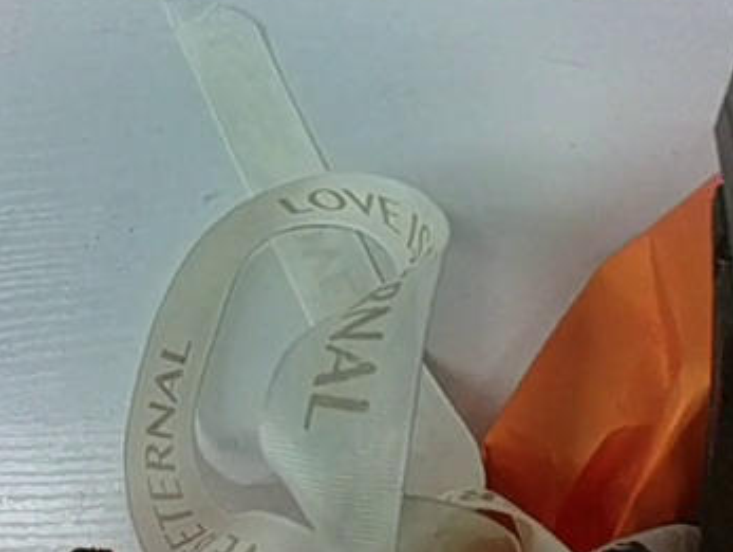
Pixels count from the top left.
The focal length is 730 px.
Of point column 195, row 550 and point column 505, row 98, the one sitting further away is point column 505, row 98.
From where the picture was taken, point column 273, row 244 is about 0.20 m away.
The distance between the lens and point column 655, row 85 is 0.25 m.
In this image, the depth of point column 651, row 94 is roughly 0.25 m.
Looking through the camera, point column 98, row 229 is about 0.19 m away.
